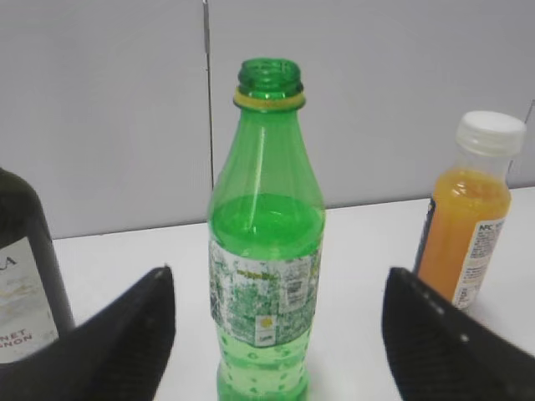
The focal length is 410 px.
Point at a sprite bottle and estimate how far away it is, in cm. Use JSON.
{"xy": [266, 219], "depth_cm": 19.6}
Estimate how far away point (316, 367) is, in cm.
31.7
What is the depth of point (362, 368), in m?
0.319
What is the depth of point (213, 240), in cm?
20.7
